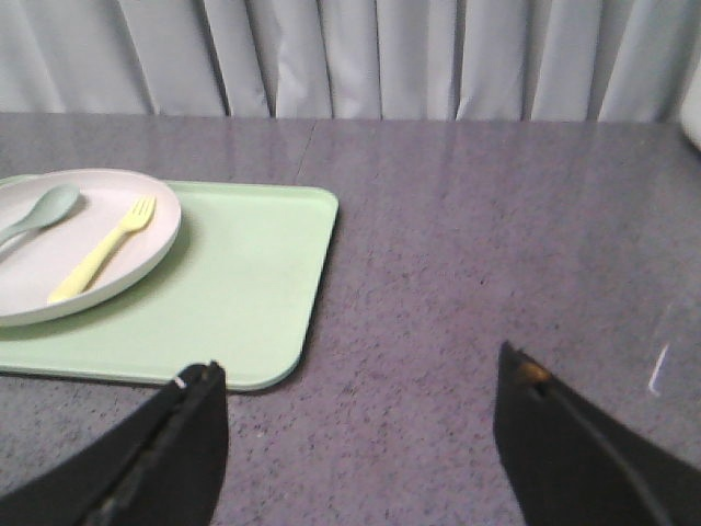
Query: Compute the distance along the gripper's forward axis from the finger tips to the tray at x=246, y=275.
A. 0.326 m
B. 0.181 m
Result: A.
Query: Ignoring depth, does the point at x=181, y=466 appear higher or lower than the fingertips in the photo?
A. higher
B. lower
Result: B.
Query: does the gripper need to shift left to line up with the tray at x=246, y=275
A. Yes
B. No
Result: A.
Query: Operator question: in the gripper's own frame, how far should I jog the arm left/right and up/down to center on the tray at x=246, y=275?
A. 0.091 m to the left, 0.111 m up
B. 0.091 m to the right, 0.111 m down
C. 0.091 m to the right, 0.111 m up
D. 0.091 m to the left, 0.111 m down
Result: D.
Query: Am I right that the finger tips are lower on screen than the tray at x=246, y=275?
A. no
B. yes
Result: B.
